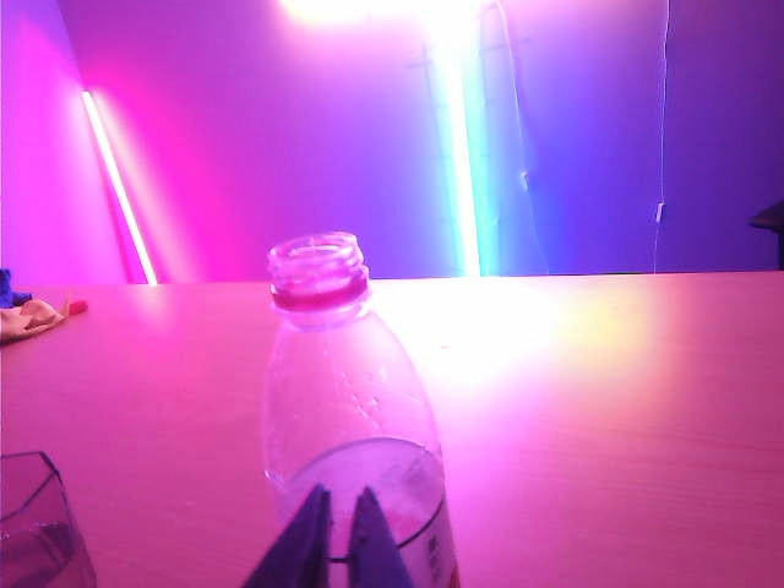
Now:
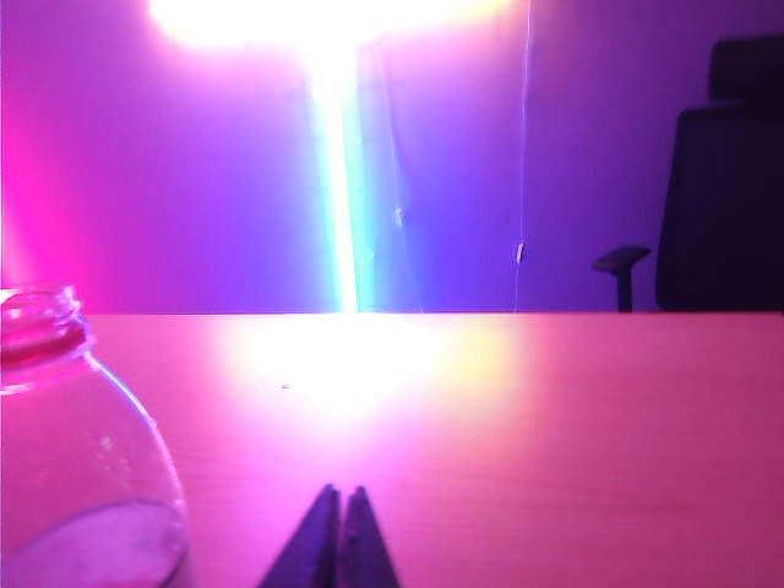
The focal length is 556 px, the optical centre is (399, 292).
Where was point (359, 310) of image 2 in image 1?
[483, 274]
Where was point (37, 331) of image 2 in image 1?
[335, 276]
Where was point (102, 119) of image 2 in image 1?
[239, 105]
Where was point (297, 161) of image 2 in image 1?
[419, 130]
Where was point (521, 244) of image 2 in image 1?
[660, 203]
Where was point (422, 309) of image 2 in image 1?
[548, 271]
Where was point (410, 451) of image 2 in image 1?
[581, 409]
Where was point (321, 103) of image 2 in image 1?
[443, 69]
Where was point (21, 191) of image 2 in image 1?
[172, 177]
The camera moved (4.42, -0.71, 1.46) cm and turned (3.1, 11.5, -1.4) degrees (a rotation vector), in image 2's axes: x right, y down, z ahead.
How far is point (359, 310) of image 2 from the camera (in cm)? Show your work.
Same point in image 1: (483, 274)
Lens distortion: small
With the camera's turn undone = (483, 274) rotated by (-3.1, -11.5, 1.4) degrees = (371, 305)
Parallax in x = 371 - 359 = 12 px
Pixels from centre = 371 - 399 = -28 px
Depth = (focal length × move right - pixels from centre × move ahead) / parallax = (556 × 4.42 - (-28) × 1.46) / 12 = (2457.52 - (-40.88)) / 12 = 2498.4 / 12 = 208.2 cm
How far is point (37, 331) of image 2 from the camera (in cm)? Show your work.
Same point in image 1: (335, 276)
Lens distortion: small
With the camera's turn undone = (335, 276) rotated by (-3.1, -11.5, 1.4) degrees = (218, 303)
Parallax in x = 218 - 37 = 181 px
Pixels from centre = 218 - 399 = -181 px
Depth = (focal length × move right - pixels from centre × move ahead) / parallax = (556 × 4.42 - (-181) × 1.46) / 181 = (2457.52 - (-264.26)) / 181 = 2721.78 / 181 = 15.0 cm
